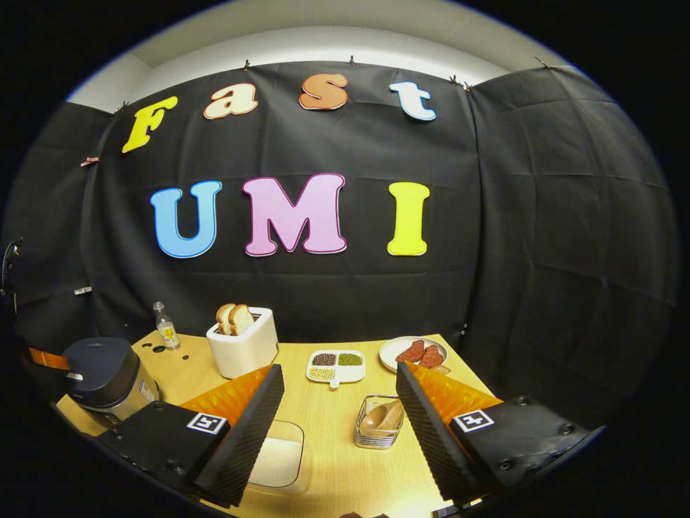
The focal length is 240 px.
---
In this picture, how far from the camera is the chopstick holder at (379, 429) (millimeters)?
265 millimeters
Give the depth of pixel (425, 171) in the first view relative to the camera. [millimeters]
795 millimeters
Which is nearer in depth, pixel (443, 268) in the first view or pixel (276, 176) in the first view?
pixel (276, 176) in the first view
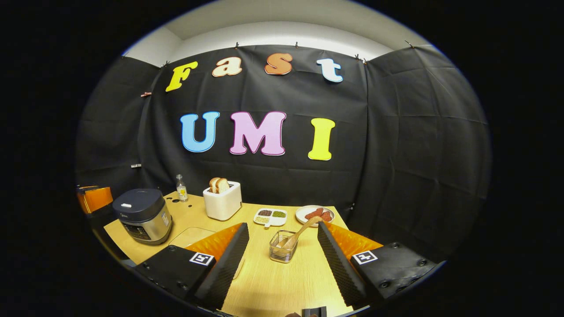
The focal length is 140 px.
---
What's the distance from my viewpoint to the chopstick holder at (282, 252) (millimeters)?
327 millimeters
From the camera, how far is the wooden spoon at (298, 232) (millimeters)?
377 millimeters
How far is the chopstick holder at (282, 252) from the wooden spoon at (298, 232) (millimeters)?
87 millimeters
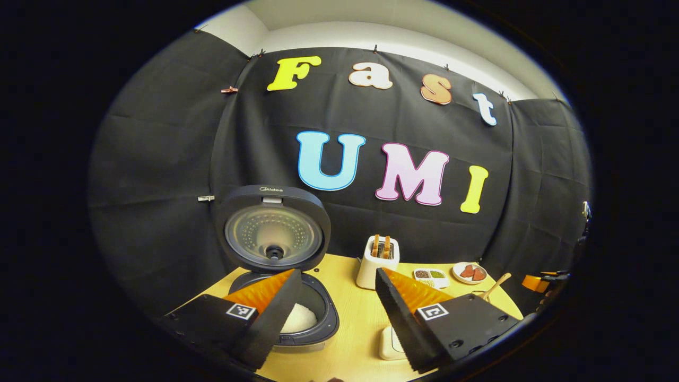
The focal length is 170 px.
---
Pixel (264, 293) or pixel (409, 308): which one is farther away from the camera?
pixel (264, 293)
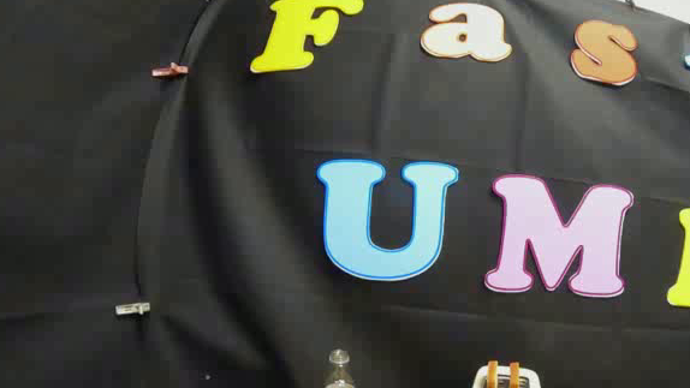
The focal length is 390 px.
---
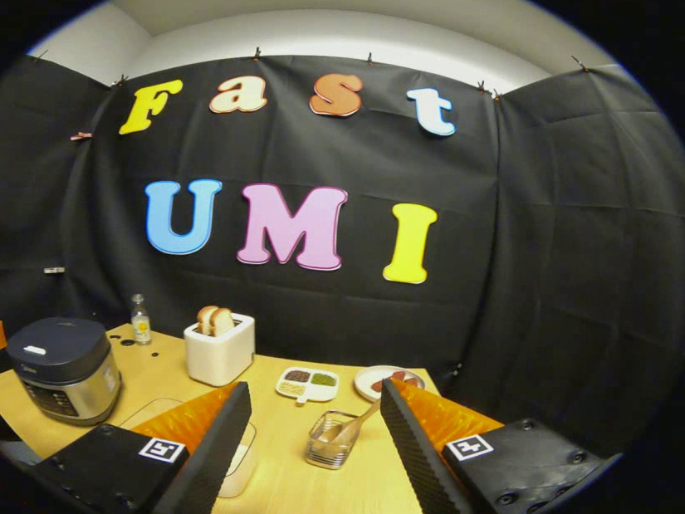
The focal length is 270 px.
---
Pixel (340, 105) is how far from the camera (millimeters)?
841 millimeters
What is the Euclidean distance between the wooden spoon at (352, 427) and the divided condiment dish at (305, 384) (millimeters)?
295 millimeters
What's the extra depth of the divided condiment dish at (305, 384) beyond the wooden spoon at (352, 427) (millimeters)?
265 millimeters
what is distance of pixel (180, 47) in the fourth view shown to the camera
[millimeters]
1090 millimeters
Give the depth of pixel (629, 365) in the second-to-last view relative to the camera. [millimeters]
655 millimeters
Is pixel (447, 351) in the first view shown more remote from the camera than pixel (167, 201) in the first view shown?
no
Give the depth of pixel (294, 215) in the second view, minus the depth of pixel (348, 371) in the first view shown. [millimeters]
141 millimeters
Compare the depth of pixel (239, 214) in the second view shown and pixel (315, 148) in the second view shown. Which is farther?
pixel (315, 148) in the second view shown
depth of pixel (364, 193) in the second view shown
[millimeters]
880 millimeters
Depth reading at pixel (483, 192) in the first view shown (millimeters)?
846 millimeters
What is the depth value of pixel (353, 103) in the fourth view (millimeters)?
981 millimeters
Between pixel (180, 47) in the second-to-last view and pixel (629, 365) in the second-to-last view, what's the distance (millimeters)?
1659 millimeters
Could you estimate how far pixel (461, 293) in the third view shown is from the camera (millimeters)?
440 millimeters
